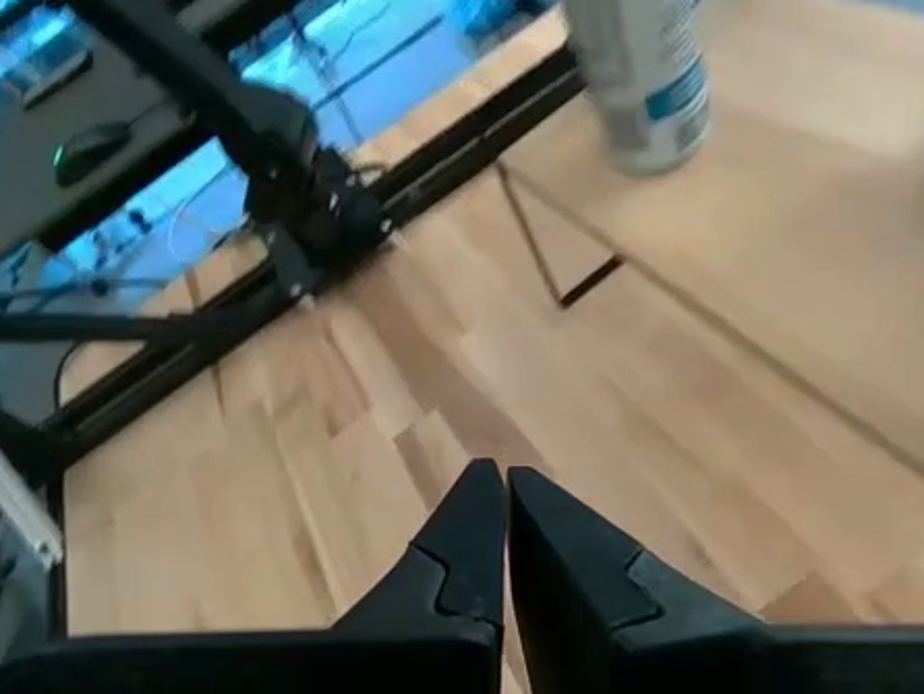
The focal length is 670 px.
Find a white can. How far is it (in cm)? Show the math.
Pixel: (632, 34)
Endpoints: (588, 89), (705, 75)
Span in pixels = √((705 − 588)² + (89 − 75)²) = 118 px
Real span ≈ 5.6 cm
Depth = focal length × real span / span in pixels = 670 × 5.6 / 118 = 31.8 cm
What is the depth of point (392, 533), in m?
0.48
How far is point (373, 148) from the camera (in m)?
0.79
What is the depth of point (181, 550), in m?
0.56
